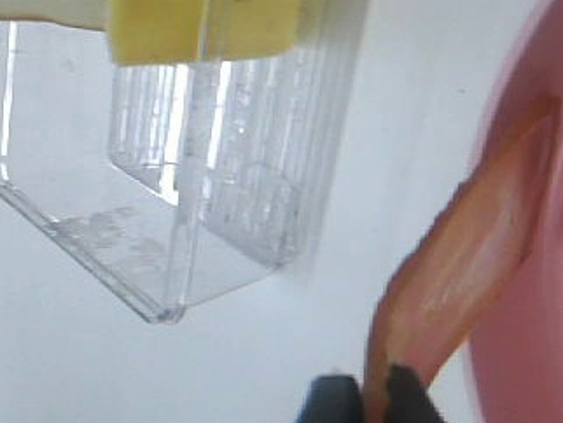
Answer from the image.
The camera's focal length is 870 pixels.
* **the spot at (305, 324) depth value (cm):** 30.1
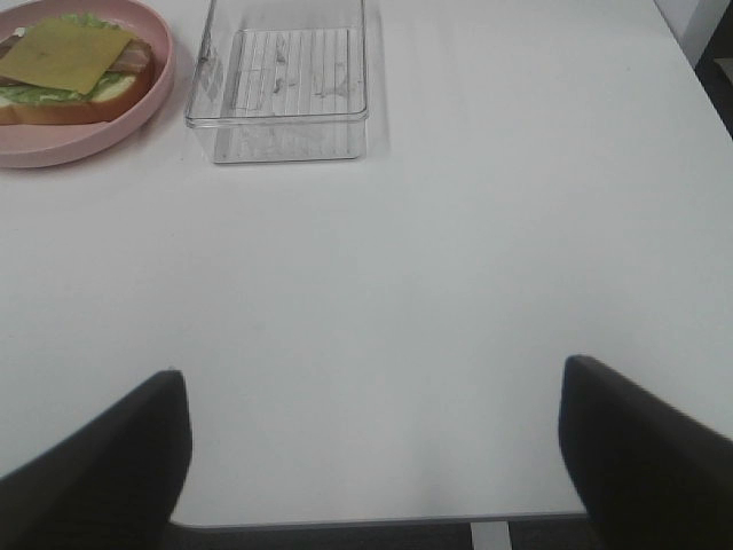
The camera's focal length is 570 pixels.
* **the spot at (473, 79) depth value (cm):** 49.2
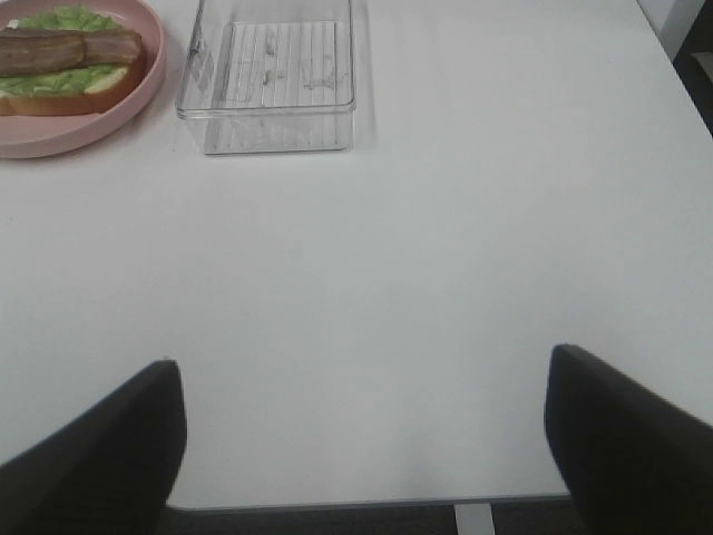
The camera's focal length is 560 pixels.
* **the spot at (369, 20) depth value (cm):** 53.8
